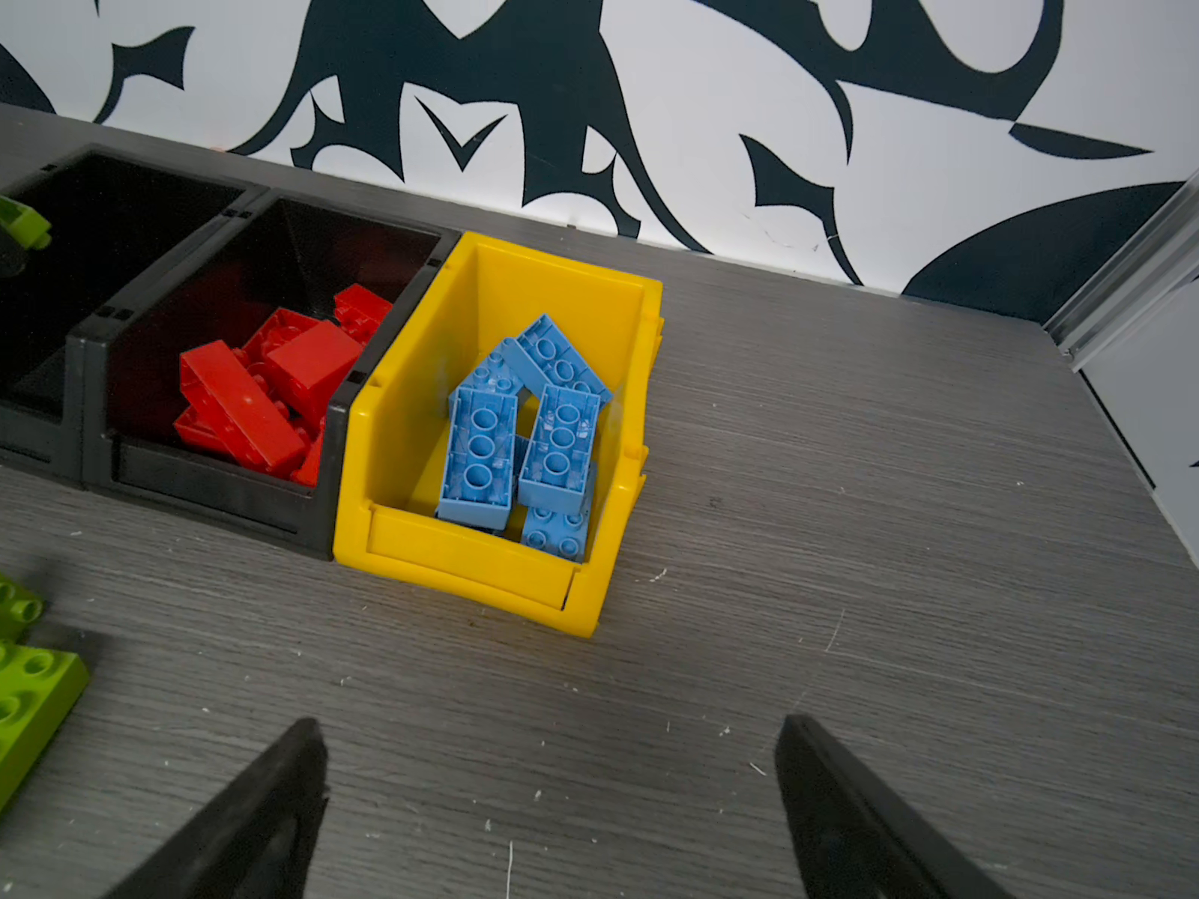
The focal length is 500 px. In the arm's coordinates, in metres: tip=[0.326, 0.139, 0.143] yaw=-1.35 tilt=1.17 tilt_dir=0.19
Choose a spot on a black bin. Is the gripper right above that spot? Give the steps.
Black bin: pixel (300, 248)
Going straight down, the gripper lands at: (534, 831)
Offset right in the image ≈ -0.155 m
Offset up in the image ≈ 0.280 m
Image right, in the arm's axes = (cos(yaw), sin(yaw)) = (cos(-1.35), sin(-1.35)) = (0.219, -0.976)
Image up, in the arm's axes = (-sin(yaw), cos(yaw)) = (0.976, 0.219)
Move = offset right * image right + offset up * image up = -0.155 * (0.219, -0.976) + 0.280 * (0.976, 0.219) = (0.239, 0.213) m
New position = tip + move = (0.326, 0.139) + (0.239, 0.213) = (0.565, 0.352) m
Length of the move = sqrt(0.239^2 + 0.213^2) = 0.320 m
Lined up (within 0.02 m)? 0.320 >= 0.02, so no
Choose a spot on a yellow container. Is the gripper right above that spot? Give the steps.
Yellow container: pixel (500, 282)
Going straight down, the gripper lands at: (534, 831)
Offset right in the image ≈ -0.026 m
Offset up in the image ≈ 0.245 m
Image right, in the arm's axes = (cos(yaw), sin(yaw)) = (cos(-1.35), sin(-1.35)) = (0.219, -0.976)
Image up, in the arm's axes = (-sin(yaw), cos(yaw)) = (0.976, 0.219)
Move = offset right * image right + offset up * image up = -0.026 * (0.219, -0.976) + 0.245 * (0.976, 0.219) = (0.233, 0.079) m
New position = tip + move = (0.326, 0.139) + (0.233, 0.079) = (0.559, 0.218) m
Length of the move = sqrt(0.233^2 + 0.079^2) = 0.246 m
Lined up (within 0.02 m)? 0.246 >= 0.02, so no
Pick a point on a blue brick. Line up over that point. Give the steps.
Blue brick: pixel (540, 357)
Going straight down, the gripper lands at: (534, 831)
Offset right in the image ≈ -0.002 m
Offset up in the image ≈ 0.207 m
Image right, in the arm's axes = (cos(yaw), sin(yaw)) = (cos(-1.35), sin(-1.35)) = (0.219, -0.976)
Image up, in the arm's axes = (-sin(yaw), cos(yaw)) = (0.976, 0.219)
Move = offset right * image right + offset up * image up = -0.002 * (0.219, -0.976) + 0.207 * (0.976, 0.219) = (0.202, 0.047) m
New position = tip + move = (0.326, 0.139) + (0.202, 0.047) = (0.528, 0.186) m
Length of the move = sqrt(0.202^2 + 0.047^2) = 0.207 m
Already lined up (within 0.02 m)? 0.207 >= 0.02, so no
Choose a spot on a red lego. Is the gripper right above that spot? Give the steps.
Red lego: pixel (231, 404)
Going straight down, the gripper lands at: (534, 831)
Offset right in the image ≈ -0.145 m
Offset up in the image ≈ 0.148 m
Image right, in the arm's axes = (cos(yaw), sin(yaw)) = (cos(-1.35), sin(-1.35)) = (0.219, -0.976)
Image up, in the arm's axes = (-sin(yaw), cos(yaw)) = (0.976, 0.219)
Move = offset right * image right + offset up * image up = -0.145 * (0.219, -0.976) + 0.148 * (0.976, 0.219) = (0.113, 0.174) m
New position = tip + move = (0.326, 0.139) + (0.113, 0.174) = (0.439, 0.313) m
Length of the move = sqrt(0.113^2 + 0.174^2) = 0.207 m
Lined up (within 0.02 m)? 0.207 >= 0.02, so no
